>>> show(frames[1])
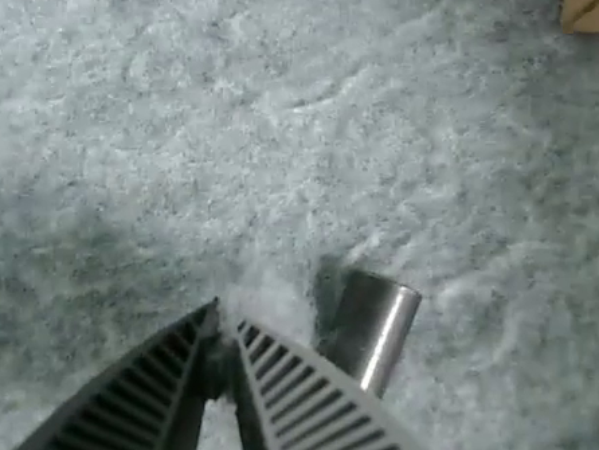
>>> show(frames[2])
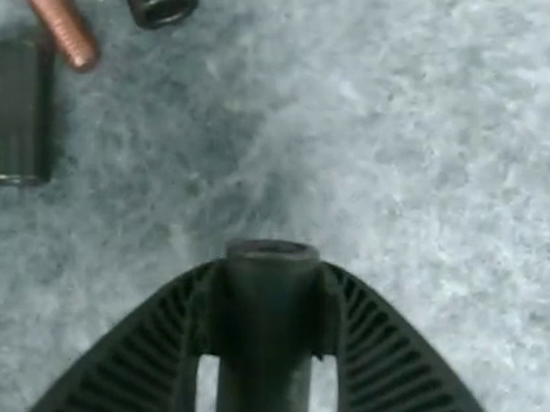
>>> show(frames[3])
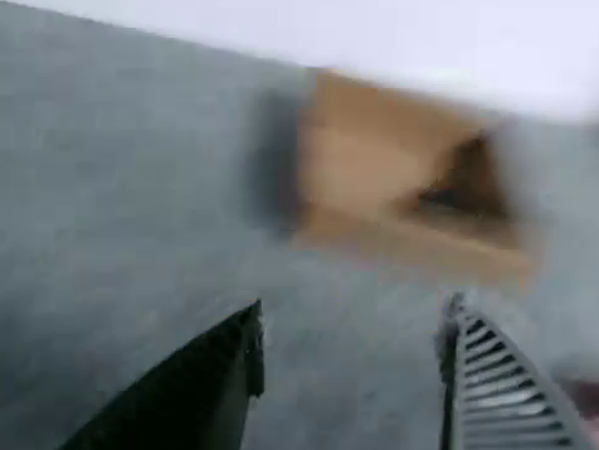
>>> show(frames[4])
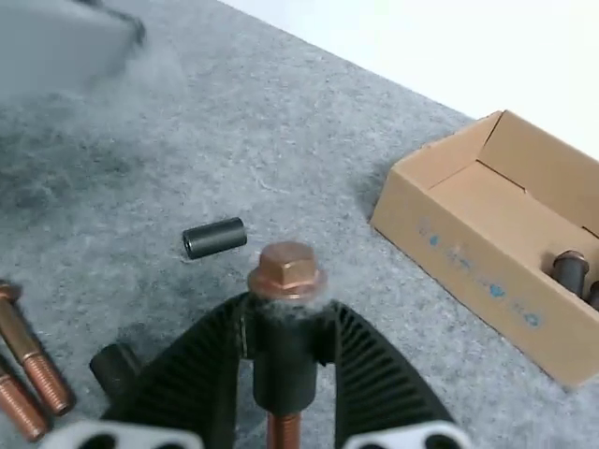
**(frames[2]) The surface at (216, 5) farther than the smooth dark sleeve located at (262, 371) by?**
5 cm

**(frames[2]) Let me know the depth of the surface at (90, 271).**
16 cm

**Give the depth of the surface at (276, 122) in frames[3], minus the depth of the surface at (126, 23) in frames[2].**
26 cm

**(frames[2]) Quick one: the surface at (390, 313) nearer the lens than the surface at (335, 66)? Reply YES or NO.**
YES

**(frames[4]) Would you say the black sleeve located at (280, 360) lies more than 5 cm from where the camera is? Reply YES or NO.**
YES

